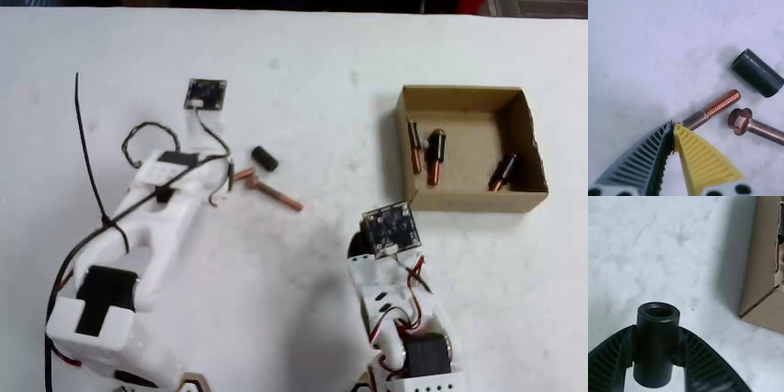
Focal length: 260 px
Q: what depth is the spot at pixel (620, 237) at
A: 21.2 cm
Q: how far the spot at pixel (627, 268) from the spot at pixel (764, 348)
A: 11.6 cm
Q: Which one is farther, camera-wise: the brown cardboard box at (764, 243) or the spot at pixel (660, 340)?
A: the brown cardboard box at (764, 243)
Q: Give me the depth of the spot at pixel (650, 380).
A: 12.6 cm
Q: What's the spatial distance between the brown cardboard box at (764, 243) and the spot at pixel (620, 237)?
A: 11.2 cm
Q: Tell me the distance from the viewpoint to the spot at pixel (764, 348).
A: 19.3 cm
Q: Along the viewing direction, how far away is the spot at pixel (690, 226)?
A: 23.2 cm
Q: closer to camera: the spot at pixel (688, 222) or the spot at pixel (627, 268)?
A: the spot at pixel (627, 268)
